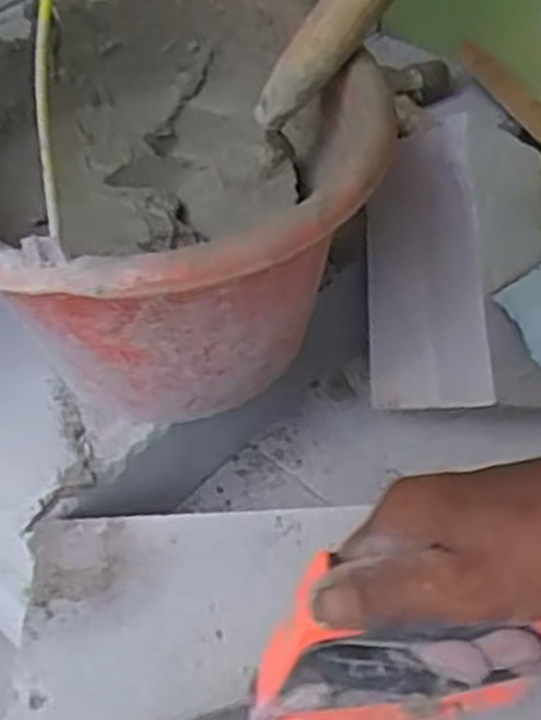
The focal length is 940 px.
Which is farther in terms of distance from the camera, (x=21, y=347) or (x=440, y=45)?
(x=440, y=45)

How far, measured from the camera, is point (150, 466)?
0.700 meters

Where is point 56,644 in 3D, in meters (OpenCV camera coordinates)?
(-0.117, 0.156, 0.535)

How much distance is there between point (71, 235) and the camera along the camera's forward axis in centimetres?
58.9

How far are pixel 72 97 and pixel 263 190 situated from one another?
149 mm

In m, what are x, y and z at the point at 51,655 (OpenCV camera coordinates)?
(-0.119, 0.160, 0.532)

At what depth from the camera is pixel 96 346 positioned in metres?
0.544

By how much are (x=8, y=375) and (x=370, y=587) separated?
1.304 feet

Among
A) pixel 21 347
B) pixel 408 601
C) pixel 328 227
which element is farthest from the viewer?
pixel 21 347

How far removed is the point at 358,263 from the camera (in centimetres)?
70.6

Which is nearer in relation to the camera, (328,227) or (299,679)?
(299,679)

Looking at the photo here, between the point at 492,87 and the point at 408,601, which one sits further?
the point at 492,87

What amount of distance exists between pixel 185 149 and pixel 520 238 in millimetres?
249

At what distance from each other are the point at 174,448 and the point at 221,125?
240mm

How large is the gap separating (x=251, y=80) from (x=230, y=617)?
1.135 feet

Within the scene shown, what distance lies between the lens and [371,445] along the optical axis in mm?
724

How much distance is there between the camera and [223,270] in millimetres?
459

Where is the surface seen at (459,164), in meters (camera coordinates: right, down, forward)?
(0.130, -0.135, 0.631)

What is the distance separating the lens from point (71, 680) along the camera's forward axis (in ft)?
1.714

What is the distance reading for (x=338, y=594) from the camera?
0.341m

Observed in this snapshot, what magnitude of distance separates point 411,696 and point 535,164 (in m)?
0.422

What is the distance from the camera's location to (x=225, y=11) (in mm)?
602

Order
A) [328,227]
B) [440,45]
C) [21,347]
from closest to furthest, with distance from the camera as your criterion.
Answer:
1. [328,227]
2. [21,347]
3. [440,45]
